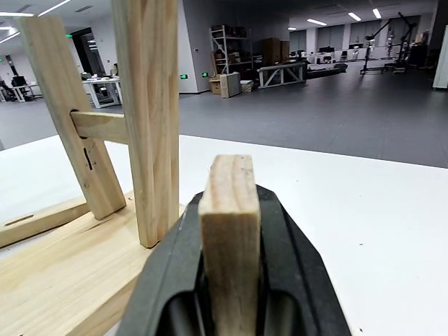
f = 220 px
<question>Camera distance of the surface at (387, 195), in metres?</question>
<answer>0.27 metres</answer>
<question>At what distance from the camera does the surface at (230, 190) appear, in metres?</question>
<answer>0.07 metres</answer>
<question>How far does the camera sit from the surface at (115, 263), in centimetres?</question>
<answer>20 centimetres</answer>
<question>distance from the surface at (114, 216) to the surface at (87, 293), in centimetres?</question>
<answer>11 centimetres</answer>
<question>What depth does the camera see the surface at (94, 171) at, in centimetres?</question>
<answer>25 centimetres</answer>
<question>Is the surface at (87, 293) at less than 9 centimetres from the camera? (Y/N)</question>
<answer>N</answer>
